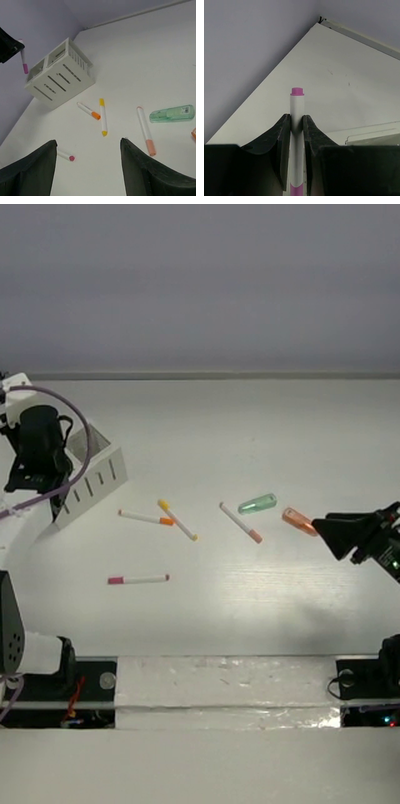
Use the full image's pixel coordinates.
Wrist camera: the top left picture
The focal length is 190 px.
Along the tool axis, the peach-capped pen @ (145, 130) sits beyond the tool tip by 14.8 cm.
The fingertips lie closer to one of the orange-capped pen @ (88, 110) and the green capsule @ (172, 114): the green capsule.
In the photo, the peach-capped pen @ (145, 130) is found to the right of the gripper.
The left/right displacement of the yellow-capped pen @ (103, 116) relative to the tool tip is 2.7 cm right.
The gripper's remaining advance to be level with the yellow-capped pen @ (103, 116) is 23.4 cm.
